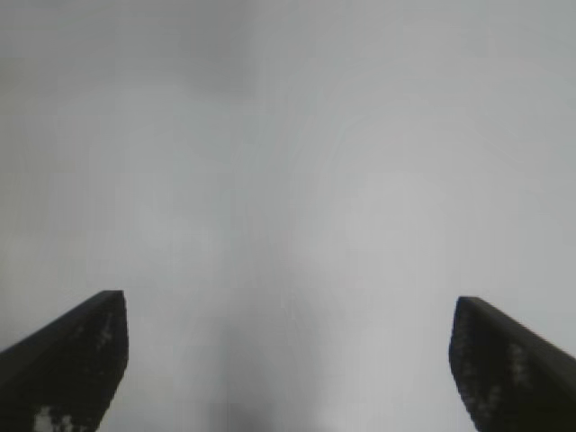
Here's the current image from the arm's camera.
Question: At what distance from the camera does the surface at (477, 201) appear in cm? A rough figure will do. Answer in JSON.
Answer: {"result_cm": 29}

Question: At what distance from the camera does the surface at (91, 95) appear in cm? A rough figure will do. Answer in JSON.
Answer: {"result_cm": 26}

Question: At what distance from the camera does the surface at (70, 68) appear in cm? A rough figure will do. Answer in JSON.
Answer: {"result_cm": 25}

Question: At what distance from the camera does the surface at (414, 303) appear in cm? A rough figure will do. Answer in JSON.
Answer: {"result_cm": 30}

